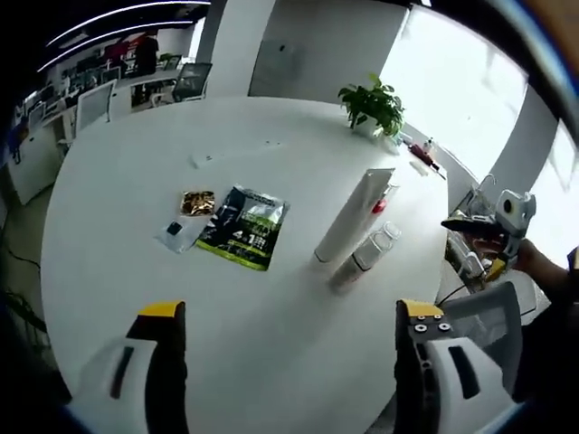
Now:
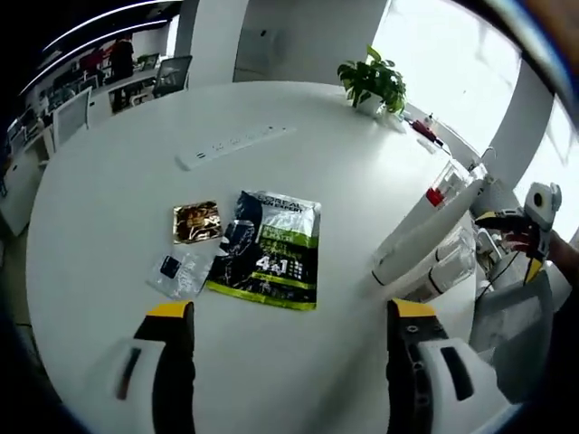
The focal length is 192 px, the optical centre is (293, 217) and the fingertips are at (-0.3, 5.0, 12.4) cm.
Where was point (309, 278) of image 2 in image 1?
[267, 250]
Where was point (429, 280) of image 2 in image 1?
[353, 259]
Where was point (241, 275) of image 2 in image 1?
[220, 240]
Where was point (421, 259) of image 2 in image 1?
[352, 245]
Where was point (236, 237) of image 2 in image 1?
[223, 216]
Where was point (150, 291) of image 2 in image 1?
[156, 244]
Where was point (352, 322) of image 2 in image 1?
[294, 287]
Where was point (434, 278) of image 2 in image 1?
[356, 257]
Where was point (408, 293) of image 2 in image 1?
[340, 270]
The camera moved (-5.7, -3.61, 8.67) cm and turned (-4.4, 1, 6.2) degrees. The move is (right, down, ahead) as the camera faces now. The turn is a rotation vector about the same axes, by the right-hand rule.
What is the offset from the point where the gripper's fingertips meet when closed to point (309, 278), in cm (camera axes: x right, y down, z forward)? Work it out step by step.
Match in image 1: (267, 250)
Lens distortion: small
Without the rotation = (267, 250) rotated by (4.4, -1, -6.2) degrees = (267, 238)
Shift in x = 267 - 309 = -42 px
Pixels from centre = 267 - 293 = -26 px
Depth = (focal length * move right - pixels from centre * move ahead) / shift = (192 * (-5.7) - (-26) * 8.67) / (-42) = (-1094.4 - (-225.42)) / (-42) = -868.98 / (-42) = 20.7 cm
Right of the camera ~ 1.9 cm
Down from the camera ~ 6.9 cm
Offset = (right, down, depth) - fingertips = (1.9, 6.9, 20.7) - (-0.3, 5.0, 12.4) = (2.2, 1.9, 8.3) cm
Is that point where the fingertips would close? no
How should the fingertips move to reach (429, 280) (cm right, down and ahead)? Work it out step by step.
Match in image 1: (353, 259)
Lens distortion: too large to triangulate
Estimated depth ~ 14.0 cm
Right of the camera ~ 12.9 cm
Down from the camera ~ 6.0 cm
Offset = (right, down, depth) - fingertips = (12.9, 6.0, 14.0) - (-0.3, 5.0, 12.4) = (13.2, 1.0, 1.6) cm
Is that point where the fingertips would close? no
